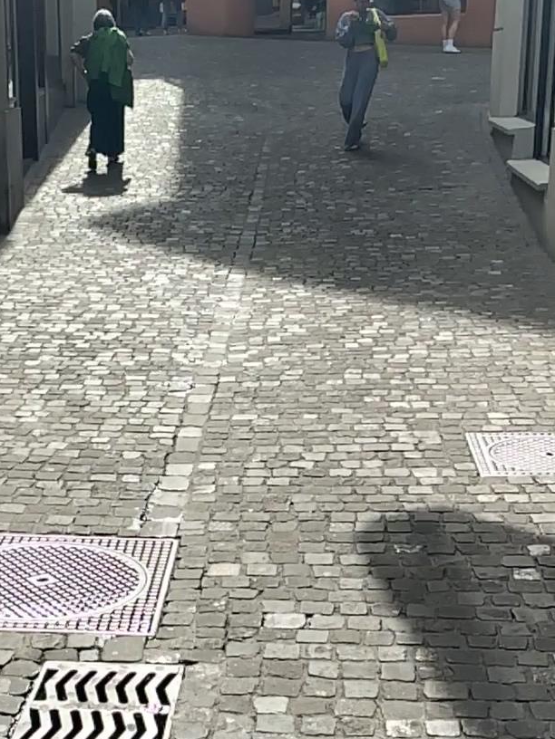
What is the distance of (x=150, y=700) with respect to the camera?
3672 mm

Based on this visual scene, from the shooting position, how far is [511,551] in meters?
4.77

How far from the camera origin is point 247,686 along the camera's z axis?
12.3 feet

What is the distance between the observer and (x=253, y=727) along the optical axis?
3.52 meters
